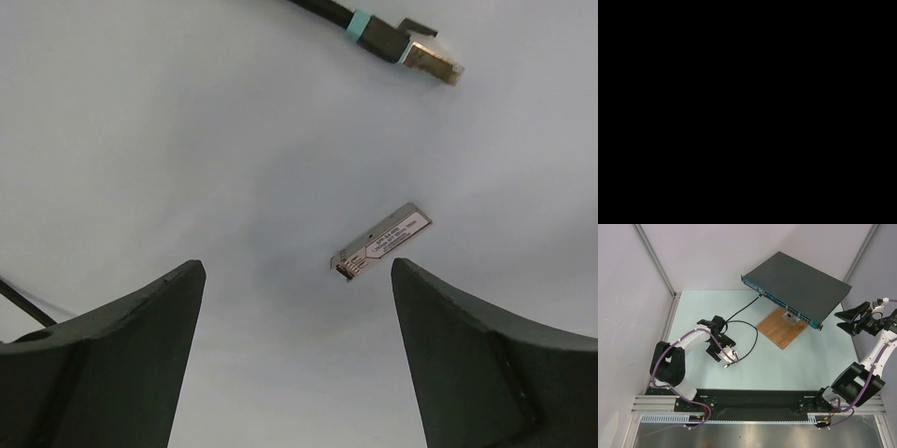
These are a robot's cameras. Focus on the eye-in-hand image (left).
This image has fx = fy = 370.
[INFO] required lateral move for the small silver module @ column 383, row 243: Right.
[INFO] fingertips to the small silver module @ column 383, row 243 along approach axis: 3.1 centimeters.
